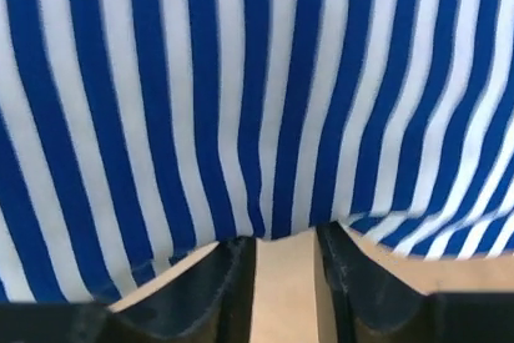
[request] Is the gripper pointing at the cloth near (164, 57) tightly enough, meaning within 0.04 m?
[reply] no
